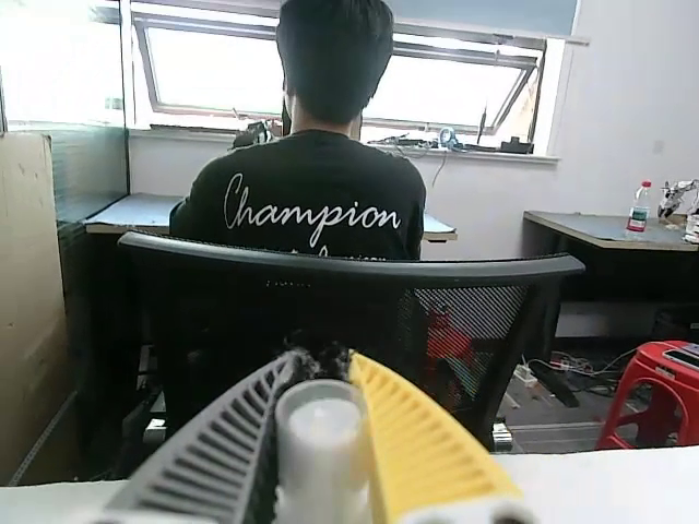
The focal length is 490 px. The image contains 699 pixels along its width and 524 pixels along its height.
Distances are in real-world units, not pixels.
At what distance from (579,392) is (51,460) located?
1.894 m

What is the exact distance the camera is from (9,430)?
1074 millimetres

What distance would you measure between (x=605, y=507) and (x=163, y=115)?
192.7cm

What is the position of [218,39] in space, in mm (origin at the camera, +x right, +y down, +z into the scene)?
(-491, -828, 1831)

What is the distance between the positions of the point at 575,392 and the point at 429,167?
1115mm

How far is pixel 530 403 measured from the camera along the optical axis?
1.958 meters

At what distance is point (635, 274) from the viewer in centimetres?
219.8

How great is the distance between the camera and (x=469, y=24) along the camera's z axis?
1.866 metres

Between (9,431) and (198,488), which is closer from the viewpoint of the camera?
(198,488)

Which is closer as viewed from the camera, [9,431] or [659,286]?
[9,431]

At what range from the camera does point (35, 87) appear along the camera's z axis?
1137 mm

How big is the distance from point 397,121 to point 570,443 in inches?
54.46

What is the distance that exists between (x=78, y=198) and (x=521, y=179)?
1.683 metres

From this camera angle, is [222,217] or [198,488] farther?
[222,217]

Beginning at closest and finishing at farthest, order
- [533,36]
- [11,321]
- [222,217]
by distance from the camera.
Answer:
[222,217], [11,321], [533,36]

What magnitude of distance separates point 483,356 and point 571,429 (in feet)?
4.700

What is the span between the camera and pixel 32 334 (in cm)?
116.9

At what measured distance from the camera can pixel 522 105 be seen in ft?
6.786

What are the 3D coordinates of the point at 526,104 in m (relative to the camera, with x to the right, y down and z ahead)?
(0.735, -0.666, 2.068)

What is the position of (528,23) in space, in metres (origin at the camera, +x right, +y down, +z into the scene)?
(0.675, -0.917, 1.889)

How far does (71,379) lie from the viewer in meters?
1.410

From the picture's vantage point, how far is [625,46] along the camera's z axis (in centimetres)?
199.8

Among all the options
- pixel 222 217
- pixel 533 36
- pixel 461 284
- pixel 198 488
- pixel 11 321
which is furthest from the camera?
pixel 533 36
